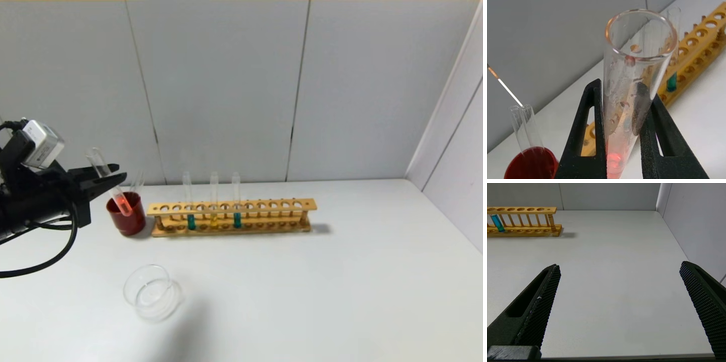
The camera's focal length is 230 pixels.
Measured from the camera, the point at column 721, row 80 is 0.443 m away.
The camera is separated from the point at column 713, row 44 by 0.491 m.
In the real scene, the point at column 721, row 80 and the point at column 716, row 157 are separated by 0.160 m, point to point.
In the depth comparison of the point at column 716, row 157 and the point at column 502, row 167, the closer one is the point at column 716, row 157.
The estimated depth of the point at column 708, row 59 from the camera is 0.466 m.
Between the point at column 666, row 102 and the point at column 717, row 37, the lens is nearest to the point at column 666, row 102.
